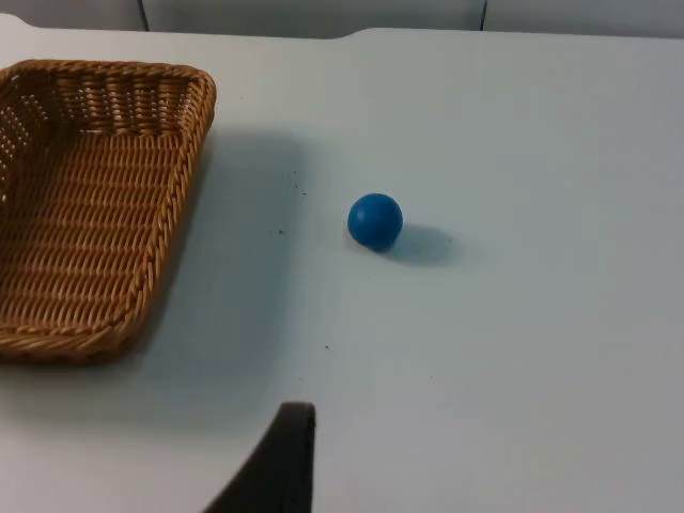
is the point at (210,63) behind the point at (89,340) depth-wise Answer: Yes.
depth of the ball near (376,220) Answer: About 497 mm.
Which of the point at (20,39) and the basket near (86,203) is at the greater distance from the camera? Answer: The point at (20,39).
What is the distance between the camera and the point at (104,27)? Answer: About 804 mm.
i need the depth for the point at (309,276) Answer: About 506 mm.
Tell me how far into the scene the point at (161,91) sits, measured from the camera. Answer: About 580 mm.
